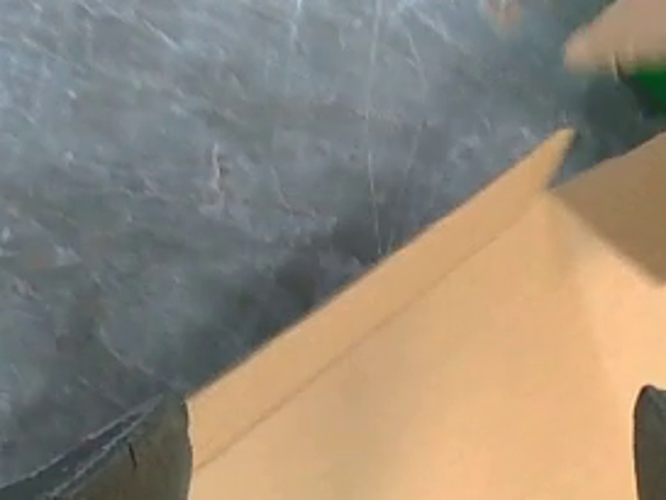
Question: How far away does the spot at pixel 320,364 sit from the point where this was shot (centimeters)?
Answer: 27.4 centimeters.

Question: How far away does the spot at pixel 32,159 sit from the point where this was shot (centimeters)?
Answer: 30.6 centimeters.

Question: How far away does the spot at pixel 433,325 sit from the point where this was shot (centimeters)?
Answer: 29.3 centimeters.

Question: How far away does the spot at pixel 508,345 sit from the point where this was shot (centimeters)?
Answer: 30.8 centimeters.

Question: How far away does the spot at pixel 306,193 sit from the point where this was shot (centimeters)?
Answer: 34.6 centimeters.

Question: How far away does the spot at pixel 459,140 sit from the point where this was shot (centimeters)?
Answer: 37.5 centimeters.

